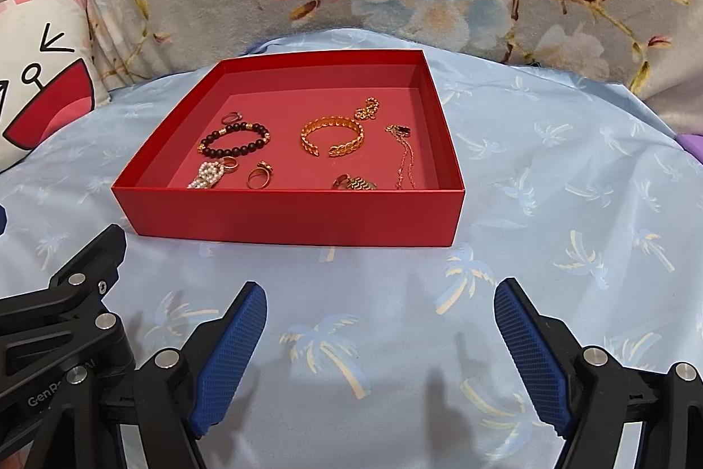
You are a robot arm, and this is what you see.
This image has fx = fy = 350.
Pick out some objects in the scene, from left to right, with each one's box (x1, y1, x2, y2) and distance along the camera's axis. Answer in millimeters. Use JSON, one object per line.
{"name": "red box", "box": [113, 50, 465, 247], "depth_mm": 269}
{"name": "white pearl jewelry", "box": [187, 161, 227, 188], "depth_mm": 267}
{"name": "gold ring", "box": [301, 117, 364, 157], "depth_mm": 300}
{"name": "gold ring", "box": [331, 174, 378, 190], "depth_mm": 272}

